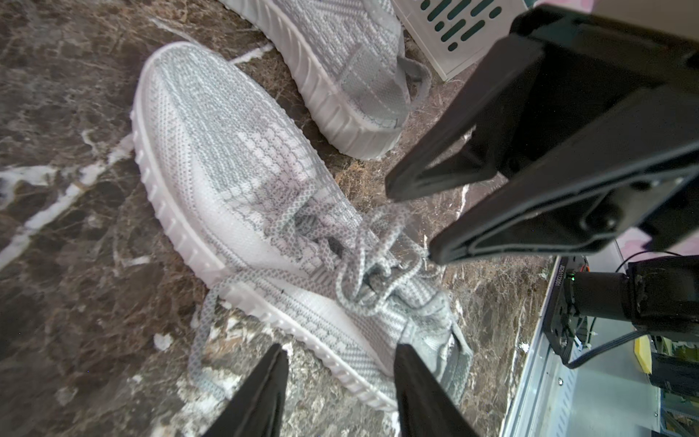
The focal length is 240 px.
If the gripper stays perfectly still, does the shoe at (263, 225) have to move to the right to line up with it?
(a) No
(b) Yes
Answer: b
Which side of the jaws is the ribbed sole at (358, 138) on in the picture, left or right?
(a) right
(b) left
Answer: a
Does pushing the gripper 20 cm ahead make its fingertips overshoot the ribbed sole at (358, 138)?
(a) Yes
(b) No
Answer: a
